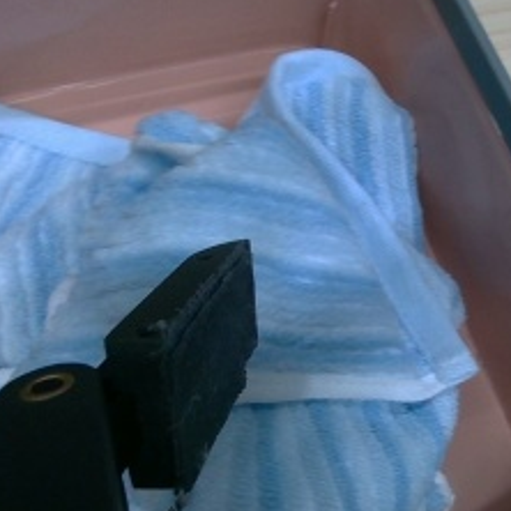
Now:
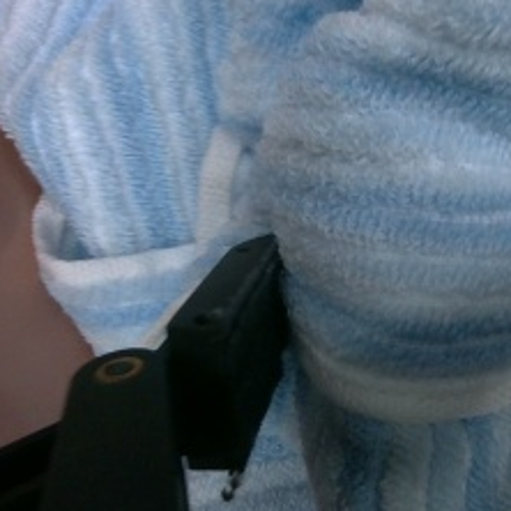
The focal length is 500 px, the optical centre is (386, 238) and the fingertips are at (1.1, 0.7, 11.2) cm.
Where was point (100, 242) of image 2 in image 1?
[5, 357]
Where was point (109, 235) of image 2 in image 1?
[12, 352]
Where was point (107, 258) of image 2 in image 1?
[8, 368]
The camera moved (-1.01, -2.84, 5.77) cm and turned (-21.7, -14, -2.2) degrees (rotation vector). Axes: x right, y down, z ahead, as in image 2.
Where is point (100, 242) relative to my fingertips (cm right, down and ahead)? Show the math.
Match in image 1: (5, 357)
Lens distortion: small
Corrected for the turn = (5, 357) rotated by (21.7, 14, 2.2) degrees = (174, 151)
Shift in y = 151 − 242 = -91 px
Pixels from centre = 151 − 238 = -87 px
Depth = (focal length × move down − pixels from centre × move ahead) / shift = (500 × (-2.84) − (-87) × 5.77) / (-91) = (-1420 − (-501.99)) / (-91) = -918.01 / (-91) = 10.1 cm
Right of the camera = (x − centre x) × depth / focal length = (100 − 386) × 10.1 / 500 = -5.8 cm
Down from the camera = (y − centre y) × depth / focal length = (242 − 238) × 10.1 / 500 = 0.1 cm
From the fingertips = (right, down, depth) − fingertips = (-5.8, 0.1, 10.1) − (1.1, 0.7, 11.2) = (-6.9, -0.6, -1.1) cm
Would closing now pinch that exact spot? no
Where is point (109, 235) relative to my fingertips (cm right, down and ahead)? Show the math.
Match in image 1: (12, 352)
Lens distortion: small
Corrected for the turn = (12, 352) rotated by (21.7, 14, 2.2) degrees = (178, 147)
Shift in y = 147 − 235 = -88 px
Pixels from centre = 147 − 238 = -91 px
Depth = (focal length × move down − pixels from centre × move ahead) / shift = (500 × (-2.84) − (-91) × 5.77) / (-88) = (-1420 − (-525.07)) / (-88) = -894.93 / (-88) = 10.2 cm
Right of the camera = (x − centre x) × depth / focal length = (109 − 386) × 10.2 / 500 = -5.7 cm
Down from the camera = (y − centre y) × depth / focal length = (235 − 238) × 10.2 / 500 = -0.1 cm
From the fingertips = (right, down, depth) − fingertips = (-5.7, -0.1, 10.2) − (1.1, 0.7, 11.2) = (-6.8, -0.8, -1.0) cm
Would closing now pinch that exact spot? no
